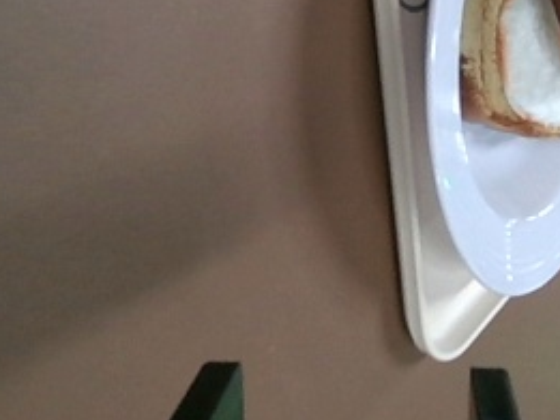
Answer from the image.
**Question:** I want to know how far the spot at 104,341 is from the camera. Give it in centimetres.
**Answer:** I'd say 23.1 cm.

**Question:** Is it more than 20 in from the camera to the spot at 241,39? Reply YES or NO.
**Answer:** NO

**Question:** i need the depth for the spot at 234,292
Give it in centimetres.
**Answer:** Close to 26.7 cm.

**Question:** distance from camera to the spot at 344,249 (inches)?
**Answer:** The depth is 12.2 in.

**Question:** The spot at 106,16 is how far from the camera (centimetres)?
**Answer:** Approximately 21.0 cm.

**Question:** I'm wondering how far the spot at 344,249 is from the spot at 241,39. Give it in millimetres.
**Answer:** Best guess: 97 mm.

